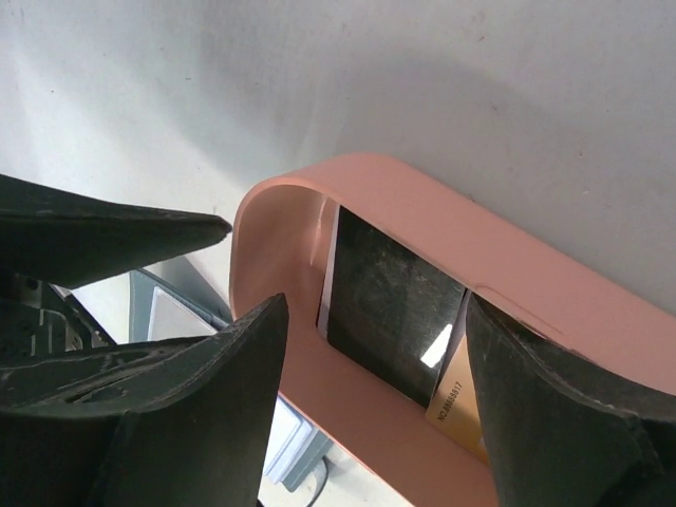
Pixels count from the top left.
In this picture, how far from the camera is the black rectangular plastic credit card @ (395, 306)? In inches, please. Depth: 6.6 in.
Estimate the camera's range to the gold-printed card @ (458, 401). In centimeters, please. Close to 16.8 cm.
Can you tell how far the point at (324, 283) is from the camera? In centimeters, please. It's about 19.0 cm away.
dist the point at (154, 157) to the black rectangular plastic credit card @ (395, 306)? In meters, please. I'd say 0.166 m.
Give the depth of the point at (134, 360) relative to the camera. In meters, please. Looks like 0.144 m.
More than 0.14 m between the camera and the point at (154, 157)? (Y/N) Y
